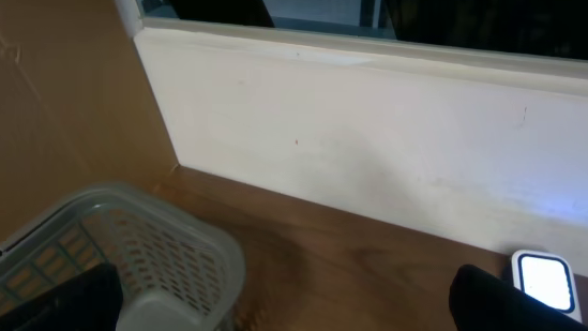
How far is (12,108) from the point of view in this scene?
0.511m

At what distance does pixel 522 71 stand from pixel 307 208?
49.0cm

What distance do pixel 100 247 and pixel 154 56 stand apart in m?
0.391

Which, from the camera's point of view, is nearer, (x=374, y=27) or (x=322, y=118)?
(x=374, y=27)

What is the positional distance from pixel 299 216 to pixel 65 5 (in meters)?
0.590

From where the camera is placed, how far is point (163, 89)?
757 mm

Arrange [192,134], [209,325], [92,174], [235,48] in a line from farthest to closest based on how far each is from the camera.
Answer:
[192,134]
[92,174]
[235,48]
[209,325]

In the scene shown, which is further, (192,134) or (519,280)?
(192,134)

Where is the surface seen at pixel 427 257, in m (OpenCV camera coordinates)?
(0.266, 0.183, 0.702)

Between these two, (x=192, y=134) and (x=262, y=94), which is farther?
(x=192, y=134)

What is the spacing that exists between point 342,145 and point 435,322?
35.1 cm

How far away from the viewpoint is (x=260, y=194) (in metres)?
0.846

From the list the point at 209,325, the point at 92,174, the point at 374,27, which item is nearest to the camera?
the point at 209,325

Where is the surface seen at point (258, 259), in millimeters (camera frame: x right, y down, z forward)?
(-73, 193, 713)

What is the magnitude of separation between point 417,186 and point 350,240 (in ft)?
0.585

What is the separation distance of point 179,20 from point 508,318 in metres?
0.726

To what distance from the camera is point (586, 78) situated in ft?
1.476

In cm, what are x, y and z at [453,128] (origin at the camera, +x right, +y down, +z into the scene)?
(25.2, -6.0, 55.6)

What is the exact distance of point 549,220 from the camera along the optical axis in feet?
1.980

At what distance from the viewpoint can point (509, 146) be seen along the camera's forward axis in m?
0.541

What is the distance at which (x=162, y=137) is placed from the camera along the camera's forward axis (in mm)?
850

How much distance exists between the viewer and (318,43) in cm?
56.2

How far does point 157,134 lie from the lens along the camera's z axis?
83.1 centimetres
